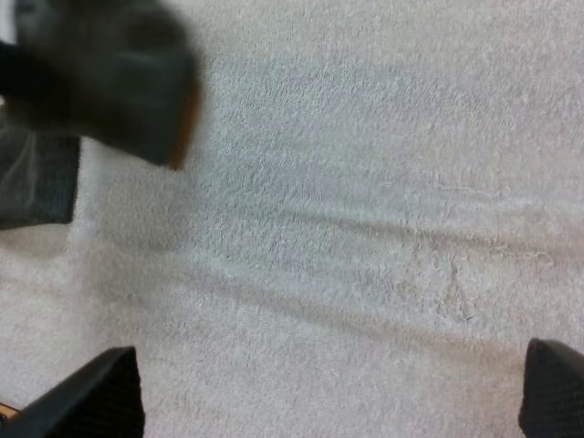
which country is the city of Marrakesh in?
Morocco
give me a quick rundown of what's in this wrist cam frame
A pale, fuzzy cloth with some creases and loose threads fills most of the view. Dark objects sit at the upper left, one with an orange-brown edge. Black gripper tips show at the two lower corners.
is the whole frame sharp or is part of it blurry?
Part of it is blurry, mainly the dark object at the top left.
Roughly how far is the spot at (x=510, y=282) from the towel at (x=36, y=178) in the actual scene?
41.2 cm
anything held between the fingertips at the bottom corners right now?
No, the fingertips are wide apart with nothing held between them.
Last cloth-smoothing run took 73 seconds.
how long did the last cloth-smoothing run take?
It took 73 seconds.
